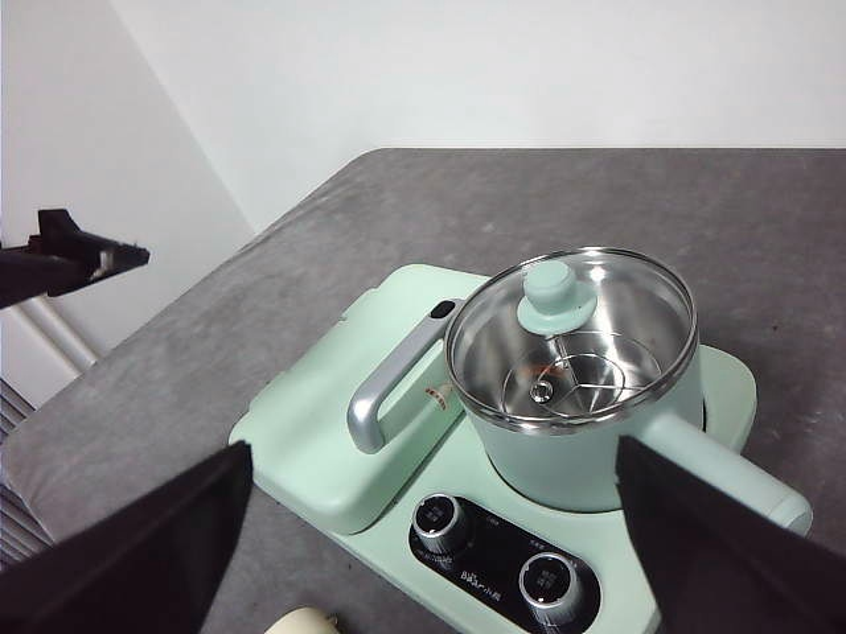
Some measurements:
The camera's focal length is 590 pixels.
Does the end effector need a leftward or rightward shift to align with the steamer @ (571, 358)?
right
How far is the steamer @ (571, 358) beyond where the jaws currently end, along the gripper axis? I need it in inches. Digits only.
9.9
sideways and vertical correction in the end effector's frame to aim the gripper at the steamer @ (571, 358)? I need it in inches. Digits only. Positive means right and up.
3.6, -3.8
